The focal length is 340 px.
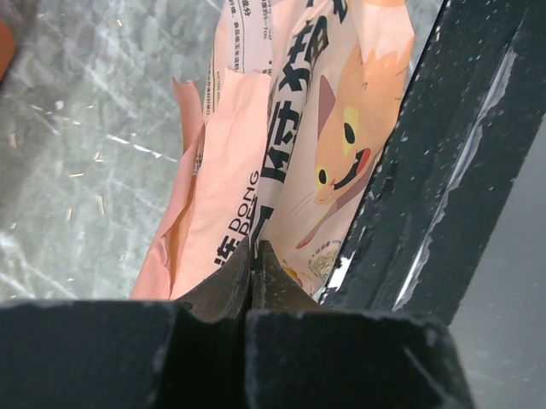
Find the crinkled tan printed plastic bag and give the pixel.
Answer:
[294, 128]

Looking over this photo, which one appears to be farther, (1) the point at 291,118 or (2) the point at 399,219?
(2) the point at 399,219

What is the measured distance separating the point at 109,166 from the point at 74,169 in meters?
0.028

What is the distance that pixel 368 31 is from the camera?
0.542 feet

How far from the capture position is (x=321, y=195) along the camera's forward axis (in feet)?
0.553

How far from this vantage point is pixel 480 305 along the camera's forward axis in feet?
0.971

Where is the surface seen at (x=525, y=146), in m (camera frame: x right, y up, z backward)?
(0.216, 0.051, -0.280)

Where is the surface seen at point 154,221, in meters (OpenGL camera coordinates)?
(-0.097, -0.013, -0.276)

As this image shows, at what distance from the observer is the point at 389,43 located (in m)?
0.171

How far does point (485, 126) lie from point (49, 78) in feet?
1.162

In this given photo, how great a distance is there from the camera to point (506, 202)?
0.285 meters

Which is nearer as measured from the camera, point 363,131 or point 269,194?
point 269,194

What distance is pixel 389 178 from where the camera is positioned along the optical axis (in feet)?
0.922

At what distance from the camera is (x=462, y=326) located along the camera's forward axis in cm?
29.8

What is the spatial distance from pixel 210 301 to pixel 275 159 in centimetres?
6.5

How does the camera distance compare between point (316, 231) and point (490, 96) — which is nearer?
point (316, 231)

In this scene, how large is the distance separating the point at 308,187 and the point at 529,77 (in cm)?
24.6

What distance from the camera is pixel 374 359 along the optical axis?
0.102ft
